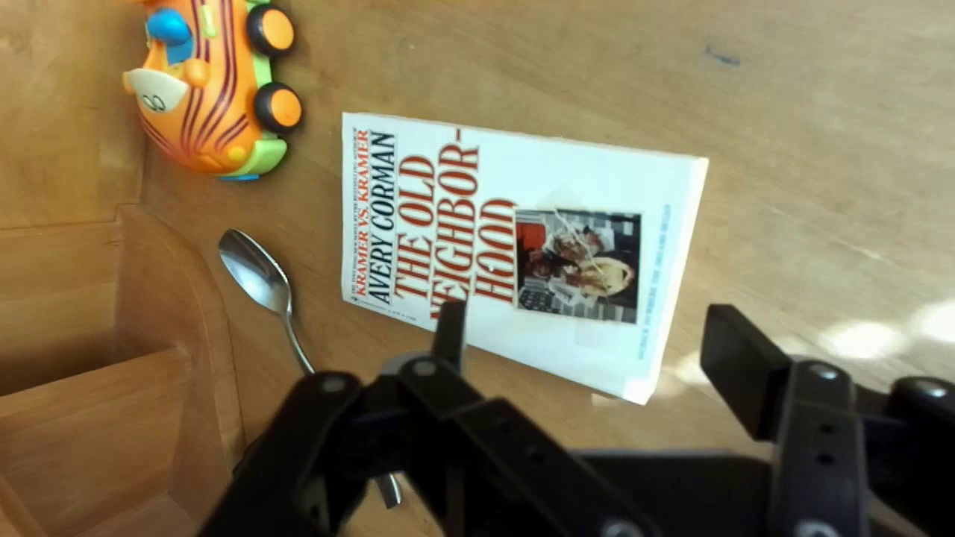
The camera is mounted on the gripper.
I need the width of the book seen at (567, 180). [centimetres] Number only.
10.6

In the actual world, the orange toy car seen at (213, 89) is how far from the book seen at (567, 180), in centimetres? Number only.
20.4

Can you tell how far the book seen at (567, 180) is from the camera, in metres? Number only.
0.235

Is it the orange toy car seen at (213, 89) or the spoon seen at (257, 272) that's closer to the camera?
orange toy car

